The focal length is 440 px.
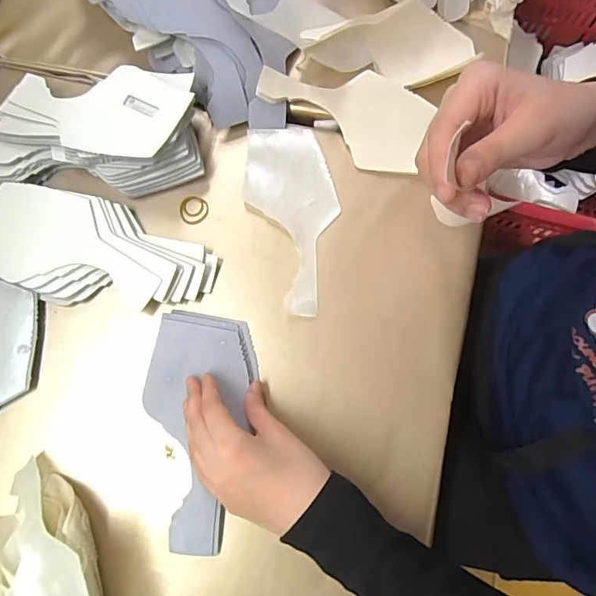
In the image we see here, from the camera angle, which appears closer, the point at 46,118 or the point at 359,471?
the point at 359,471

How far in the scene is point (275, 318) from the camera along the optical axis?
393mm

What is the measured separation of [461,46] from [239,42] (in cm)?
21.8

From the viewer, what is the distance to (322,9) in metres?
0.394

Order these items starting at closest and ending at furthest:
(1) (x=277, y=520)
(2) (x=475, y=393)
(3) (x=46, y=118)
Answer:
(1) (x=277, y=520) < (3) (x=46, y=118) < (2) (x=475, y=393)

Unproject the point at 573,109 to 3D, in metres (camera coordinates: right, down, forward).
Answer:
(0.150, -0.102, 0.240)

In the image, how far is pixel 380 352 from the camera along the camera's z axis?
1.269 feet

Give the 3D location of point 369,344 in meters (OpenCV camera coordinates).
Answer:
(0.063, 0.041, 0.388)

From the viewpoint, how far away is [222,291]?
401 mm

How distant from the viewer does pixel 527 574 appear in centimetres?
44.1

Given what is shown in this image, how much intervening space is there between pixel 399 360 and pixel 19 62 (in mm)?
482

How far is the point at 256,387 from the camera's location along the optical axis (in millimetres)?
365

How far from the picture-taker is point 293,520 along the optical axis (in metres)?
0.292

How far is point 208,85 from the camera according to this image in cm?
40.4

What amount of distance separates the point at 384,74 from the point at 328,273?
0.680 feet

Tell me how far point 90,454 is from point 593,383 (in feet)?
1.353

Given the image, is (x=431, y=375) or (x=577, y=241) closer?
(x=431, y=375)

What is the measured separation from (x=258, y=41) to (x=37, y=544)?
45.4 centimetres

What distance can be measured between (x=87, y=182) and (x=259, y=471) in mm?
312

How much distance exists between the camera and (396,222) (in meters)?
0.403

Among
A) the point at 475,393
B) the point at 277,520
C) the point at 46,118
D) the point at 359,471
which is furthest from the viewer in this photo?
the point at 475,393

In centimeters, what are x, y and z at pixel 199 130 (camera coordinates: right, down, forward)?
(-9.7, -16.5, 43.2)

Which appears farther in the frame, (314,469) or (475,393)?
(475,393)
